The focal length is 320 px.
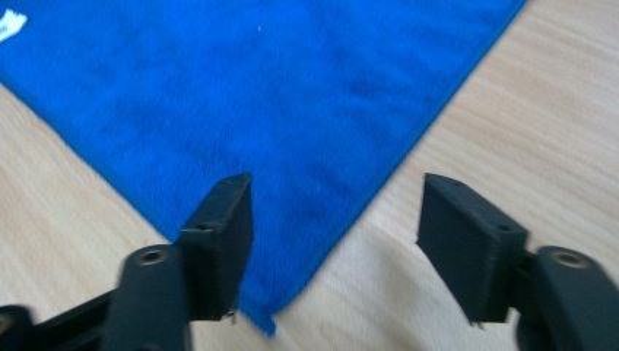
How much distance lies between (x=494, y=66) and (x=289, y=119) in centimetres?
11.8

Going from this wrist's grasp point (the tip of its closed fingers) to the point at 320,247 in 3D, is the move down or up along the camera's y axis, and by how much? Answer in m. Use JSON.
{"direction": "down", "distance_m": 0.024}

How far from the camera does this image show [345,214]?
0.459 ft

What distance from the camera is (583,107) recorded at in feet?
0.525

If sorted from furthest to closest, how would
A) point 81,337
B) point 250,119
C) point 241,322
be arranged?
1. point 250,119
2. point 241,322
3. point 81,337

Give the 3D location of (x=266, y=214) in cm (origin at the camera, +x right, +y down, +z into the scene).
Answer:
(-1.9, 1.7, 14.1)

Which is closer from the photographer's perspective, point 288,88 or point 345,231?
point 345,231

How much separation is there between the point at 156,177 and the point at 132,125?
38 mm

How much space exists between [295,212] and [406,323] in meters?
0.062

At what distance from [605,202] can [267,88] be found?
16.6 centimetres

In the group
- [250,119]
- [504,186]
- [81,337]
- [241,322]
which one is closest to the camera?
[81,337]

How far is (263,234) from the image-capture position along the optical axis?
13.7cm

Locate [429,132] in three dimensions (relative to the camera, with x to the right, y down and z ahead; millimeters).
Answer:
(60, -21, 157)

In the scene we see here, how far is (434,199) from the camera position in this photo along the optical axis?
0.293 ft

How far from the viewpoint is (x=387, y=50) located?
7.23 inches

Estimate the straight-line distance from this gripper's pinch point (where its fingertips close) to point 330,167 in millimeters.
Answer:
39

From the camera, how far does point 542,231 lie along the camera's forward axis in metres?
0.131

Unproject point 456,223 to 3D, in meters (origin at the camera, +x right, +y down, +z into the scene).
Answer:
(0.037, 0.012, 0.079)

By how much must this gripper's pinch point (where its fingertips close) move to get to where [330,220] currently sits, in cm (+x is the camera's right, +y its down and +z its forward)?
(0.1, 1.3, 2.7)

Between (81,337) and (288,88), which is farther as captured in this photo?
(288,88)

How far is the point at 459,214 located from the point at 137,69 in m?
0.189

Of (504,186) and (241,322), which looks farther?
(504,186)

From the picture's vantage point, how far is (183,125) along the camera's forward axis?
0.166m

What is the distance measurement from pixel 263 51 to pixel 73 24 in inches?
5.29

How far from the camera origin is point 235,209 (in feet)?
0.264

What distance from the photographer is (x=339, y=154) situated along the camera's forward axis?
15.3 centimetres

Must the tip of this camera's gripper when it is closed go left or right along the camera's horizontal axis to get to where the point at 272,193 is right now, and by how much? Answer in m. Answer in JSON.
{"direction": "left", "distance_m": 0.026}
